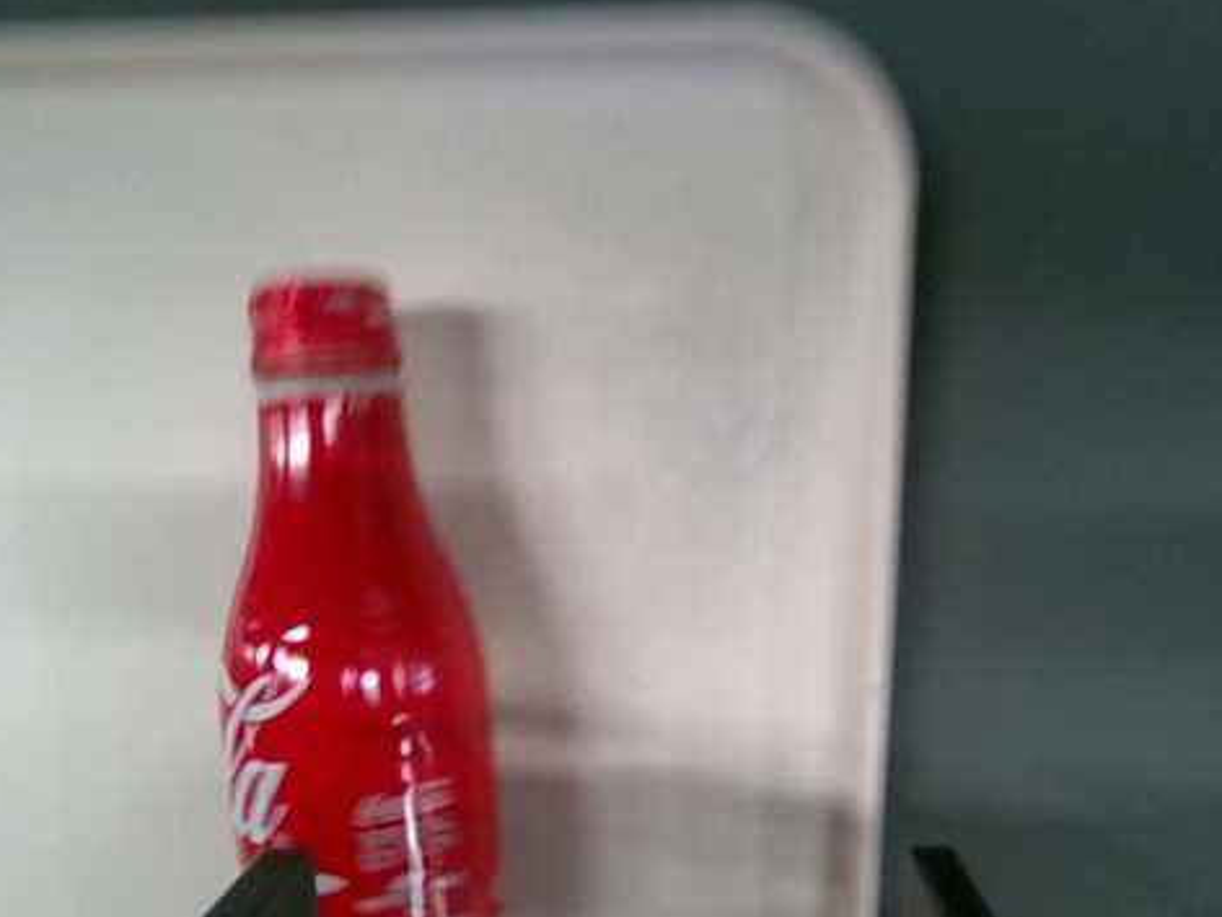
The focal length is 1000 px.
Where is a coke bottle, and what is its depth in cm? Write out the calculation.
Location: (361, 731)
Endpoints: (221, 728), (489, 703)
Span in pixels = √((489 - 221)² + (728 - 703)²) = 269 px
Real span ≈ 5.1 cm
Depth = focal length · real span / span in pixels = 1000 · 5.1 / 269 = 19.0 cm
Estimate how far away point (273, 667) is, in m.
0.18
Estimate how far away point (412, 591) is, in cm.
19.4
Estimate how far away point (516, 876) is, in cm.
24.3
